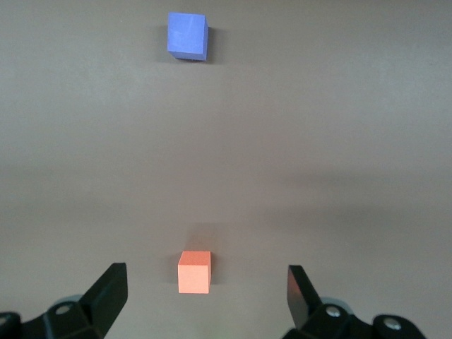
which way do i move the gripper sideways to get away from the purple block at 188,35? Right
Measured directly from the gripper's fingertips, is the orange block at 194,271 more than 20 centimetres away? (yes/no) Yes
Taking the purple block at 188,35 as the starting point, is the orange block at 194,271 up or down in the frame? Down
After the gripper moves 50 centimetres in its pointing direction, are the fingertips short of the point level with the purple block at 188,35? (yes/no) No
